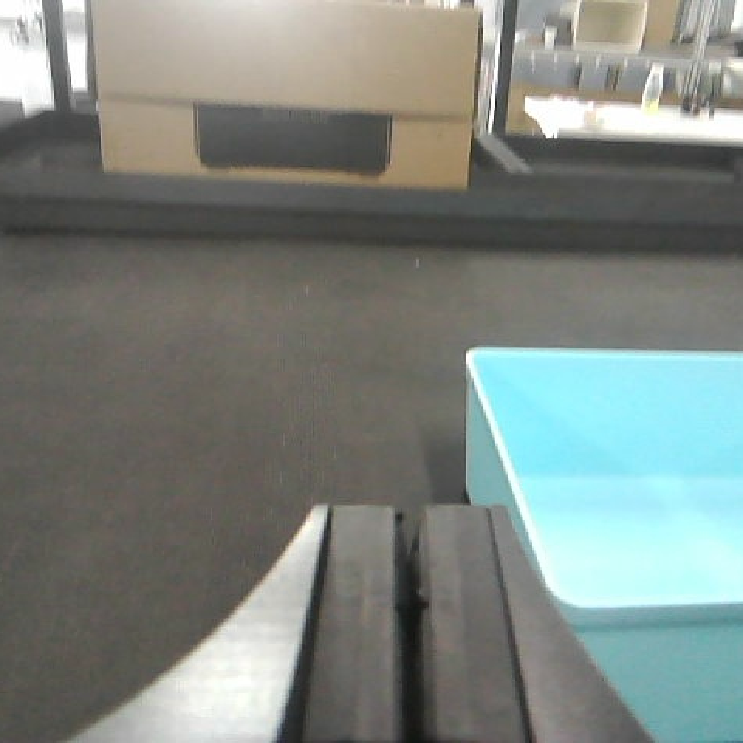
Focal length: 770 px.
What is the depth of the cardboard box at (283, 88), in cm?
91.1
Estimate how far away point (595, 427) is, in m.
0.548
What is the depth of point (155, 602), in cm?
41.7
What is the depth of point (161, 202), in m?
0.873
